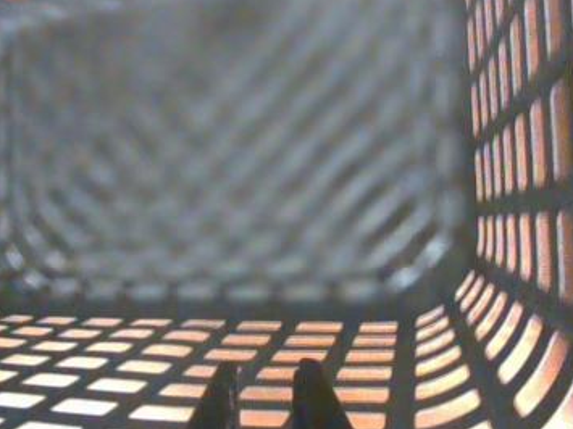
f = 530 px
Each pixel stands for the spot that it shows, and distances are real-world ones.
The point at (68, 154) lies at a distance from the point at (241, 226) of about 14.6 cm.
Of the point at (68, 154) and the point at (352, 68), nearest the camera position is the point at (352, 68).
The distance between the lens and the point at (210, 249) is 35.1 cm.
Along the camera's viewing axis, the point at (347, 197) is 32.4 cm out.
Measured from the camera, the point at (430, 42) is 31.0 cm away.
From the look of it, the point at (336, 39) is 32.8 cm from the camera.
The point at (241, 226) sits 34.5 cm from the camera.
